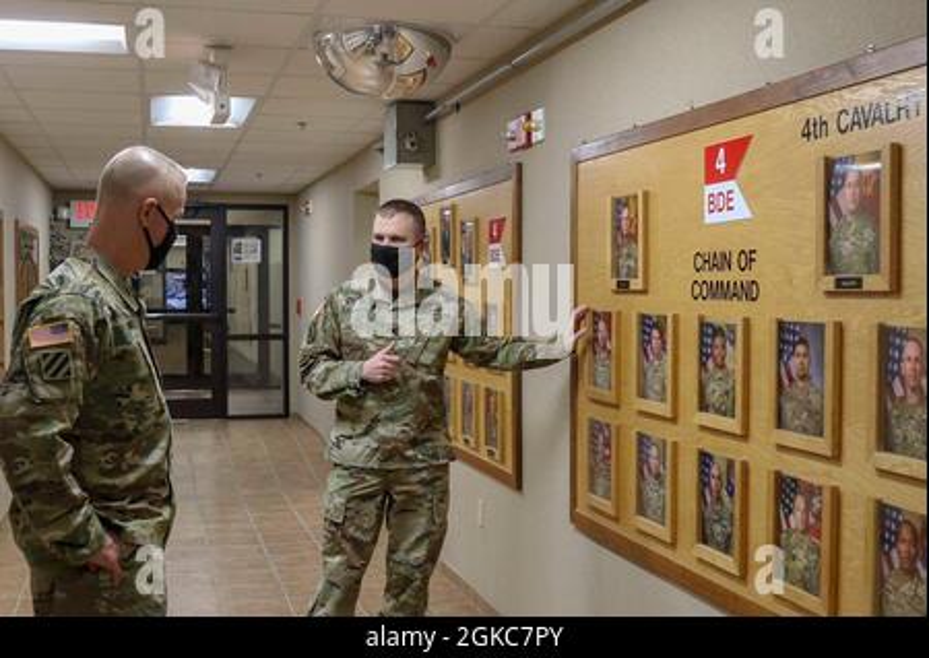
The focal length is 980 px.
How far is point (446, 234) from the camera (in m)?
4.609
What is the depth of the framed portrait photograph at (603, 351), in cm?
306.4
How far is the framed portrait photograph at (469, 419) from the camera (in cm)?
450.4
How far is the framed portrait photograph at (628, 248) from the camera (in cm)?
288.9
